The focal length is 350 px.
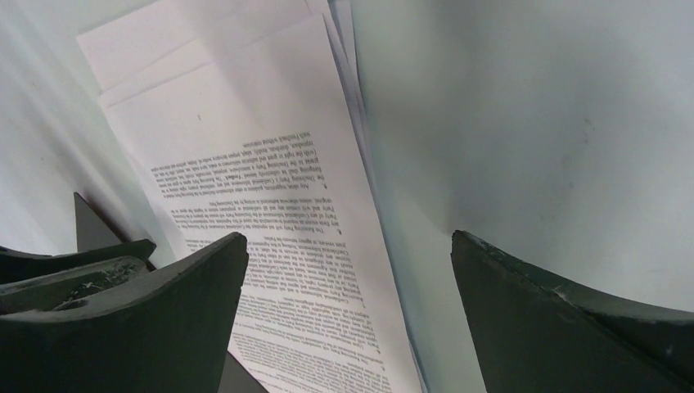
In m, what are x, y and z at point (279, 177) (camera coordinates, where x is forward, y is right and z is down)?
(0.195, -0.039, -0.012)

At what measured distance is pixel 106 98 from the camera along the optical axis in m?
0.258

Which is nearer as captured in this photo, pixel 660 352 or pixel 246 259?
pixel 660 352

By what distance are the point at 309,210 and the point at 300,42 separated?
3.38 inches

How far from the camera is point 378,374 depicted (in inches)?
8.90

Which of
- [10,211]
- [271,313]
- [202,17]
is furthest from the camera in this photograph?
[10,211]

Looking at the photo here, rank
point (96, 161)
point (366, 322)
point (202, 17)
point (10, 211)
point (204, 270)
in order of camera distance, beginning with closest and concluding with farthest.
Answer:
point (204, 270) < point (202, 17) < point (366, 322) < point (96, 161) < point (10, 211)

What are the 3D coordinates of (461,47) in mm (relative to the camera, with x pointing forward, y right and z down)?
(120, 38, -52)

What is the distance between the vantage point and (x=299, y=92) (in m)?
0.163

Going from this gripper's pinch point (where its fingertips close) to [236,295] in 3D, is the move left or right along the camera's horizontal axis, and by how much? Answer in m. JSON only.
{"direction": "left", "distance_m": 0.044}

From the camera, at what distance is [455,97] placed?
12.8 cm

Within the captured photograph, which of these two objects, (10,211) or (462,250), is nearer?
(462,250)

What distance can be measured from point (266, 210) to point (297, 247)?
3.0 centimetres

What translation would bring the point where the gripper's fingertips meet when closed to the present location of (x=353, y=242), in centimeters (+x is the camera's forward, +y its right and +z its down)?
(3.8, 0.2, 0.7)

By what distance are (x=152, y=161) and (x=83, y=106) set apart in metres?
0.085

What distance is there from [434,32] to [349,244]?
0.363 ft

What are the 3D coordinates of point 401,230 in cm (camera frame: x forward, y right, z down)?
(16.7, 2.4, 1.5)

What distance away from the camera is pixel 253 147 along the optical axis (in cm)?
19.6

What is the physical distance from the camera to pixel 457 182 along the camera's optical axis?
0.465 ft

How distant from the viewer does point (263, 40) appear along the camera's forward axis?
16.1cm

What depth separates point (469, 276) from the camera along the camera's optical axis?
0.420 ft

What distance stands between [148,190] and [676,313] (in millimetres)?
314

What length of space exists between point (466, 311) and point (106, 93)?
0.280 metres

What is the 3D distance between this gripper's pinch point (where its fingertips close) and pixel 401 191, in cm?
3.2

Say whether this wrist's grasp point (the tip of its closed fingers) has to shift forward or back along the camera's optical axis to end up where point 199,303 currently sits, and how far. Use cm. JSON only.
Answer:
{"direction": "back", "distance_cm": 4.8}

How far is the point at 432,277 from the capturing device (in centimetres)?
16.9

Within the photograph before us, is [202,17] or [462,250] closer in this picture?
[462,250]
